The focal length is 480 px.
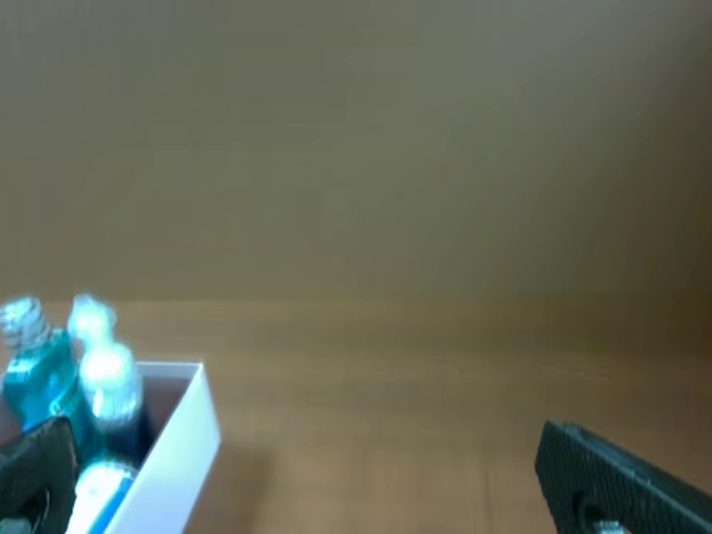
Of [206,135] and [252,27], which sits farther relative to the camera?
[206,135]

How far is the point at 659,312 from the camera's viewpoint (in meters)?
0.640

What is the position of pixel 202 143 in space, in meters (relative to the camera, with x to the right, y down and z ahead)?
(-0.203, -0.164, 0.621)

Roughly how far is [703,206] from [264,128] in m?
0.558

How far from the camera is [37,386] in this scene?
14.17 inches

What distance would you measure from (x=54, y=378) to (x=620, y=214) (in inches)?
25.92

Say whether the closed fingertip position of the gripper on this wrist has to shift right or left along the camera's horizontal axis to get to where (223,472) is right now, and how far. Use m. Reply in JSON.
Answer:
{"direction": "left", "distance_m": 0.113}

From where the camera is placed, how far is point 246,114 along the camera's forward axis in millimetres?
603

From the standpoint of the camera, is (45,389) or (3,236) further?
(3,236)

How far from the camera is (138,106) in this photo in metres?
0.604

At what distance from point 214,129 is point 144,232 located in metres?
0.192

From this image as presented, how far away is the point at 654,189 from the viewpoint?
24.39 inches

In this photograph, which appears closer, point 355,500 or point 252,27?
point 355,500

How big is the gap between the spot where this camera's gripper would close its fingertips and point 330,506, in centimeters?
34.1

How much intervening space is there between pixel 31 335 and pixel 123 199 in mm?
347

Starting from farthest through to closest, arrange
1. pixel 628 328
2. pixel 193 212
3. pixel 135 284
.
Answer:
pixel 135 284
pixel 193 212
pixel 628 328

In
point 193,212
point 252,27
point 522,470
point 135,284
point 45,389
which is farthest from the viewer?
point 135,284

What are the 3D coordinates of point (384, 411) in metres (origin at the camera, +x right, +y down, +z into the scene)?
(0.029, 0.147, 0.494)

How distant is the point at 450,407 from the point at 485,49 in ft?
1.305

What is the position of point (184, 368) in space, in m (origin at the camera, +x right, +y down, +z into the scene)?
(-0.156, 0.092, 0.426)

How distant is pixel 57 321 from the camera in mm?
689

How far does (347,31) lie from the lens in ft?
1.819

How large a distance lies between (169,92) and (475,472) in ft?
1.809

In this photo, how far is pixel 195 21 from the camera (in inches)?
21.87

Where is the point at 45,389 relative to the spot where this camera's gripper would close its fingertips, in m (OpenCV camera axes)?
(-0.241, 0.063, 0.270)

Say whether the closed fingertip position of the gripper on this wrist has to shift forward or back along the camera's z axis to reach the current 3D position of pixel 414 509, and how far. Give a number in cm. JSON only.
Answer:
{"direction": "forward", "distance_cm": 29.5}

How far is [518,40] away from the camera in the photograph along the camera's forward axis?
551mm
